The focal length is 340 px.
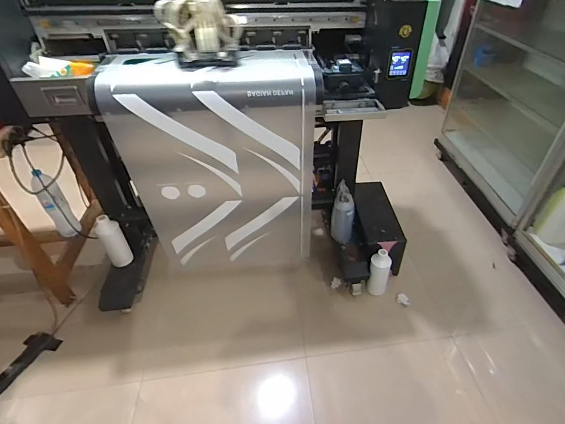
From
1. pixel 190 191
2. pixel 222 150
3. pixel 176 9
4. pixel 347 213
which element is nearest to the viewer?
pixel 176 9

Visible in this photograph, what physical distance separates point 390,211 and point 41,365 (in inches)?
61.11

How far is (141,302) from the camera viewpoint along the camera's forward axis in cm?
155.5

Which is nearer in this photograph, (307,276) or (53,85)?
(53,85)

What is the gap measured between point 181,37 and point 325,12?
486mm

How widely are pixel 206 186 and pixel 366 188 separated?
74.9cm

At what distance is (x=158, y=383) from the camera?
125.4 cm

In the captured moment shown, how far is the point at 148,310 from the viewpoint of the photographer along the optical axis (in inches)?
59.91

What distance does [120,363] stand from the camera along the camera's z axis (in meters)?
1.347

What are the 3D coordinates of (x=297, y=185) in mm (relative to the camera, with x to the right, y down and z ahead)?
(57, -94, 1224)

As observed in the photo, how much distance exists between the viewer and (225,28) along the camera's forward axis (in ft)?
3.466

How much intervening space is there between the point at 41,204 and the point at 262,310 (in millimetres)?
1014

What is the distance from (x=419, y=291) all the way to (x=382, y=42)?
112.9 centimetres

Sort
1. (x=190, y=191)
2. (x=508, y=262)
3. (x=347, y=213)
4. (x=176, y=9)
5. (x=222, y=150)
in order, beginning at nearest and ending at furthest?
(x=176, y=9) → (x=222, y=150) → (x=190, y=191) → (x=347, y=213) → (x=508, y=262)

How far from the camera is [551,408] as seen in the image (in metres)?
1.200

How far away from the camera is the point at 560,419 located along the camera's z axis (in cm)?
116.8

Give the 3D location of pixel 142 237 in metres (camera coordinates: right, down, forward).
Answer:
(-0.630, 0.118, 1.617)

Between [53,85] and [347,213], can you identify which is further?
[347,213]

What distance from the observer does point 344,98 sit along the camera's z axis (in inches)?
44.80

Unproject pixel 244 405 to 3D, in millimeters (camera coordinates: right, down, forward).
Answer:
(-126, 663, 1177)

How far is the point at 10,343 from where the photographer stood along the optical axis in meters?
1.451

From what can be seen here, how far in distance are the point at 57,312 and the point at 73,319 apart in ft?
0.218

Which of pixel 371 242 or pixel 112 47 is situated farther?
pixel 371 242
